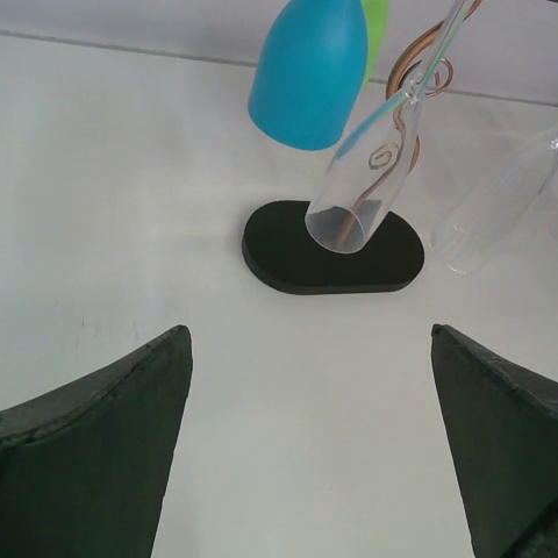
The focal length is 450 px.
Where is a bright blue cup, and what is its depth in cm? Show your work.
Location: (315, 51)
Edges: (260, 55), (361, 83)
Span in pixels = √((361 - 260)² + (83 - 55)²) = 105 px
Real span ≈ 7.5 cm
Distance from the camera = focal length · real span / span in pixels = 450 · 7.5 / 105 = 32.1 cm
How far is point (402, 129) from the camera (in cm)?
28.6
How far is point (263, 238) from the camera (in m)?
0.49
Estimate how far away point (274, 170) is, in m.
0.58
